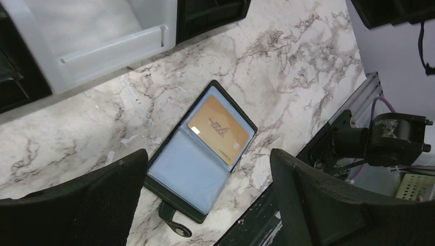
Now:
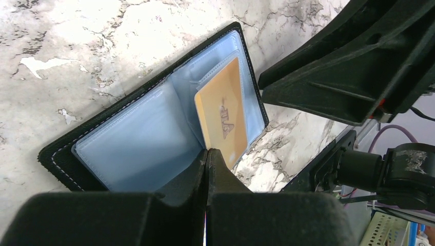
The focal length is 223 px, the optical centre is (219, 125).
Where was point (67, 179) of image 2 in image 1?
[149, 187]
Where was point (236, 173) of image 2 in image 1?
[240, 167]
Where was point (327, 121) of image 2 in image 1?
[313, 111]
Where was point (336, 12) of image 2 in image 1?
[298, 28]
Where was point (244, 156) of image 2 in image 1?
[243, 155]
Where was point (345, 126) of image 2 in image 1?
[337, 108]
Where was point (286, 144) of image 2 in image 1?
[276, 139]
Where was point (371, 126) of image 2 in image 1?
[370, 99]
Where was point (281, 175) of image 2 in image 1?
hidden
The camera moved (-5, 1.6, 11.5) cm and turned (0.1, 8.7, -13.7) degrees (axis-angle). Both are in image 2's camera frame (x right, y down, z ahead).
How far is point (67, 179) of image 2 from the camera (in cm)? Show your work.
In image 1: (149, 187)
Lens distortion: small
Without the rotation = (149, 187) rotated by (-0.1, -8.7, 13.7) degrees = (96, 168)
Parallax in x = 96 - 67 = 29 px
Pixels from centre = 96 - 219 = -123 px
Depth = (focal length * move right - pixels from centre * move ahead) / parallax = (223 * (-5) - (-123) * 11.5) / 29 = (-1115 - (-1414.5)) / 29 = 299.5 / 29 = 10.3 cm
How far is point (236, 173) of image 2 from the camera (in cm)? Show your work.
In image 1: (240, 167)
Lens distortion: small
Without the rotation = (240, 167) rotated by (-0.1, -8.7, 13.7) degrees = (196, 167)
Parallax in x = 196 - 236 = -40 px
Pixels from centre = 196 - 219 = -23 px
Depth = (focal length * move right - pixels from centre * move ahead) / parallax = (223 * (-5) - (-23) * 11.5) / (-40) = (-1115 - (-264.5)) / (-40) = -850.5 / (-40) = 21.3 cm
